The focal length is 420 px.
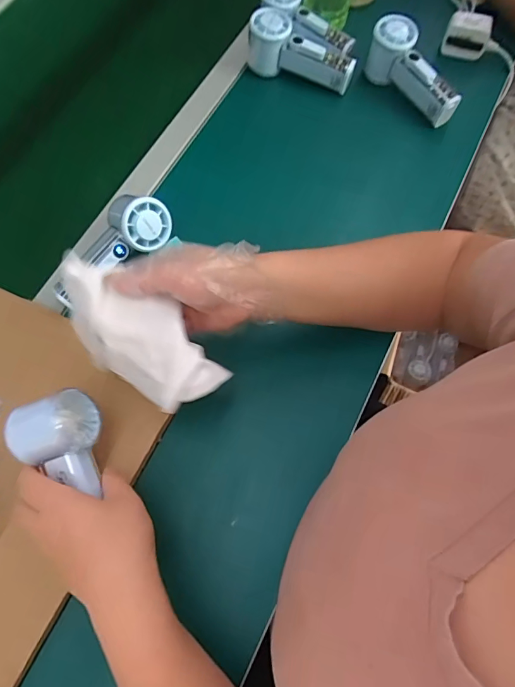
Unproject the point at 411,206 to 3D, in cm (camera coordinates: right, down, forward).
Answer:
(31.4, -27.8, 89.8)

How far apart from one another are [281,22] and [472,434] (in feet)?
1.96

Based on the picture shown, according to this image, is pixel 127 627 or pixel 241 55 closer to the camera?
pixel 127 627

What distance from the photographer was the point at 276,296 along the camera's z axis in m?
0.37

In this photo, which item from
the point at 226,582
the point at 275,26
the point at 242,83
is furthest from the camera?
the point at 242,83

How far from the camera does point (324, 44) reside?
608 millimetres

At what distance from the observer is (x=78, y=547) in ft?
0.97

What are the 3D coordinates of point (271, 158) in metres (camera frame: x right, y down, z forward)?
(0.024, -0.344, 0.814)

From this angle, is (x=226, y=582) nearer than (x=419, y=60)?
Yes

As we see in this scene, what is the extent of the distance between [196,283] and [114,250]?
0.18 metres

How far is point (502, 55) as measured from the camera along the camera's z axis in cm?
66.2

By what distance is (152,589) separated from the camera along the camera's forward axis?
30.0 cm

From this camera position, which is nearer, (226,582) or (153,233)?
(226,582)

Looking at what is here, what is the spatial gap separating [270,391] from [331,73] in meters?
0.46

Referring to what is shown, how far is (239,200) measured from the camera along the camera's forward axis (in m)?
0.93

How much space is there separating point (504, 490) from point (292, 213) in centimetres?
82.2

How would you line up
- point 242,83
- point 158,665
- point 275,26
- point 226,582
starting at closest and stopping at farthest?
1. point 158,665
2. point 226,582
3. point 275,26
4. point 242,83

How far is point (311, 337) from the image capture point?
463mm

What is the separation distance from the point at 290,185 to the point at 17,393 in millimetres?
633

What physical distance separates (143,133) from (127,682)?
1.39 metres

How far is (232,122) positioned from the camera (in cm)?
76.0

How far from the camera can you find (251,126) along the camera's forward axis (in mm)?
757

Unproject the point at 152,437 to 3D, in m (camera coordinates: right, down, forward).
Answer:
(-0.107, 0.096, 0.420)
